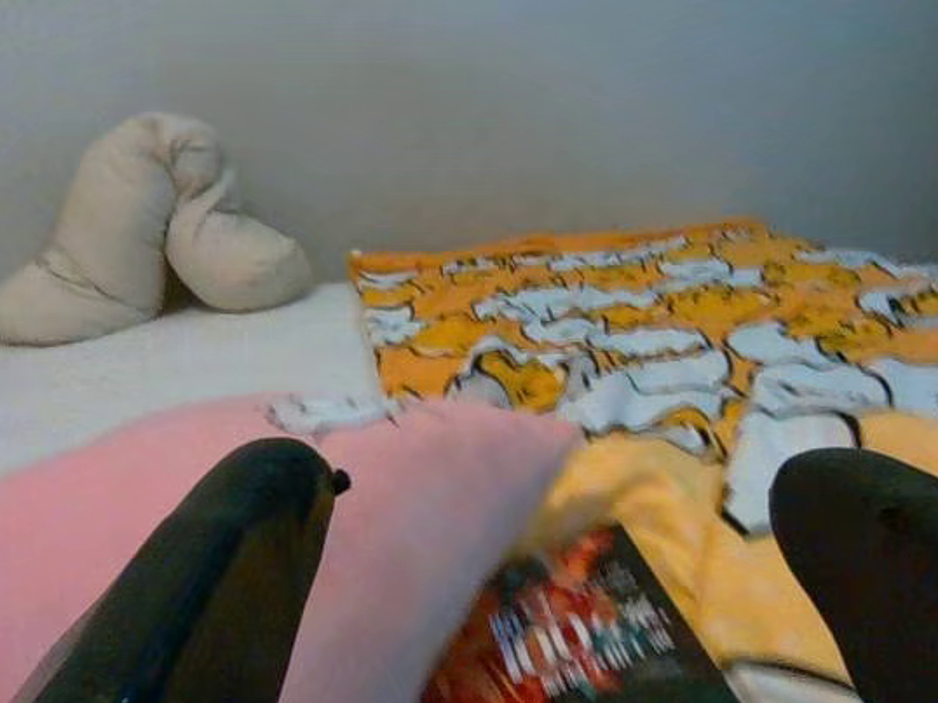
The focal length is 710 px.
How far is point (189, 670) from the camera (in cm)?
6.2
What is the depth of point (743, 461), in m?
0.42
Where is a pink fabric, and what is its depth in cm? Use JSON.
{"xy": [450, 480], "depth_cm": 30.9}
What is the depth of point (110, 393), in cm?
79.9
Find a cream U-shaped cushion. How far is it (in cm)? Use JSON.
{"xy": [156, 178], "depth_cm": 103.6}
